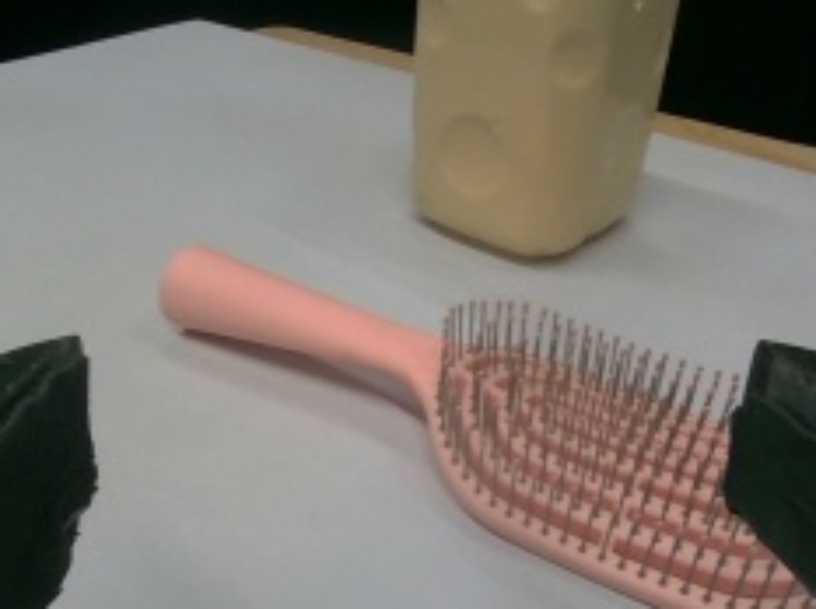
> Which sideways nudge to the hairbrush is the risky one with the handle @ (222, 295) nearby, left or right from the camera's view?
Left
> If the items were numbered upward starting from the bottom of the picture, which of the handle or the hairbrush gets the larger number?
The handle
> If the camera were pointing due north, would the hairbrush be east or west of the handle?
East
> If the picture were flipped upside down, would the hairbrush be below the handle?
No
